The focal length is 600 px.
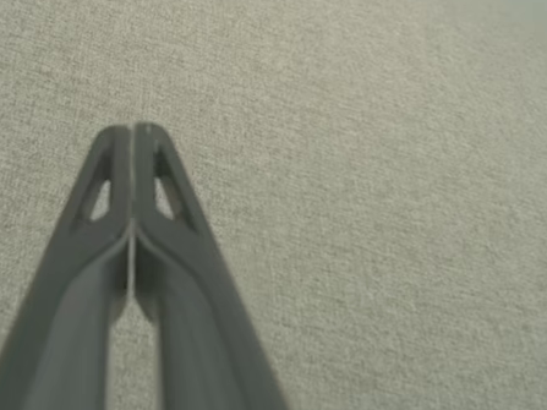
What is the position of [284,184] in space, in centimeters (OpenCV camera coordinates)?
(0.4, -0.9, 23.2)

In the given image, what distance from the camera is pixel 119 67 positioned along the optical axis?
0.728 ft

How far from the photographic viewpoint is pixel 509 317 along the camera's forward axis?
0.25 m

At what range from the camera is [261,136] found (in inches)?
9.47

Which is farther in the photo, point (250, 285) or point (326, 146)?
point (326, 146)

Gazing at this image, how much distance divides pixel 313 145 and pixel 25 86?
0.388 ft

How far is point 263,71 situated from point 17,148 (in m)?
0.12

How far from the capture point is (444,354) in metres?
0.23

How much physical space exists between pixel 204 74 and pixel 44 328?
195 mm

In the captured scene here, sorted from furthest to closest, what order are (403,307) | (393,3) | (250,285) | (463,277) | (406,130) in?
(393,3) > (406,130) > (463,277) > (403,307) > (250,285)

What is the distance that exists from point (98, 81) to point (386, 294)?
127 mm

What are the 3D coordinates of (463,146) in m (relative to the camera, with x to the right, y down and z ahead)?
(0.087, -0.029, 0.308)

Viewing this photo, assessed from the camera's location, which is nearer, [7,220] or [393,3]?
[7,220]

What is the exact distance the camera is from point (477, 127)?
325 mm

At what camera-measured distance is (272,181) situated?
229 mm

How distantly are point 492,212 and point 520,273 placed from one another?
28 mm

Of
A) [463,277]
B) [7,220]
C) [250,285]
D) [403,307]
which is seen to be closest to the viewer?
[7,220]

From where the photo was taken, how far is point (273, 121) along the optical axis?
0.820ft

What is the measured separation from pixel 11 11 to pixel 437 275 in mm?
189

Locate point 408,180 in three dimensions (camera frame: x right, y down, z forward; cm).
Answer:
(5.5, -1.2, 27.0)

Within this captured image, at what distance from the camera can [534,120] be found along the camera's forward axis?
0.36 metres

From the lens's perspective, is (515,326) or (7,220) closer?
(7,220)

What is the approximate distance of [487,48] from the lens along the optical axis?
40.2 cm
